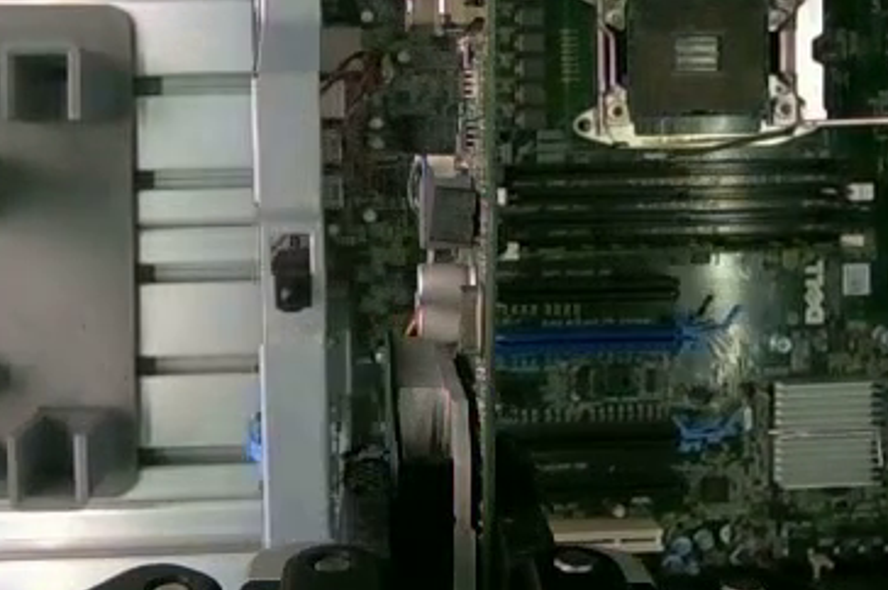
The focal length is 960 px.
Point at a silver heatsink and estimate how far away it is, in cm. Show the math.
Pixel: (823, 418)
Edges: (772, 435), (877, 435)
Span in the image = 877 - 772 = 105 px
Physical span ≈ 4.5 cm
Distance from the camera = focal length * physical span / span in the image = 960 * 4.5 / 105 = 41.1 cm
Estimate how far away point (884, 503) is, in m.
0.404
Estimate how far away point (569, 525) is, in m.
0.393
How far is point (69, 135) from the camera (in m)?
0.400
